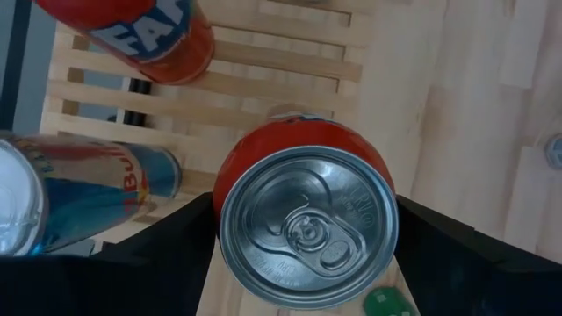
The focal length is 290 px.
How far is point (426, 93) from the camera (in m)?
0.393
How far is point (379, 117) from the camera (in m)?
0.394
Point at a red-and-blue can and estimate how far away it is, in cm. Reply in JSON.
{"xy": [82, 183], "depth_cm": 11.5}
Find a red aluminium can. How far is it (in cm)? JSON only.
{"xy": [153, 32], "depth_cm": 14.4}
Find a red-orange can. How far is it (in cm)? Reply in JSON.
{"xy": [305, 203], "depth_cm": 8.7}
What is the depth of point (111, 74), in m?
0.230
